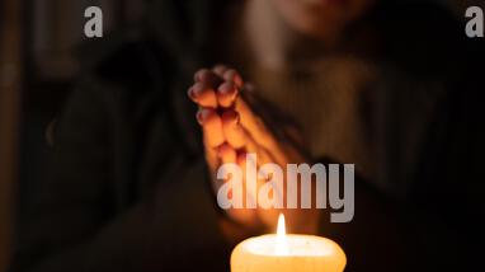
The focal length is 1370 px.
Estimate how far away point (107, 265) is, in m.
1.252
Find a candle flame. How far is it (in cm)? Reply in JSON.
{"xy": [281, 237], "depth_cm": 87.8}
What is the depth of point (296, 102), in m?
1.313
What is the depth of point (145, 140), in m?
1.316
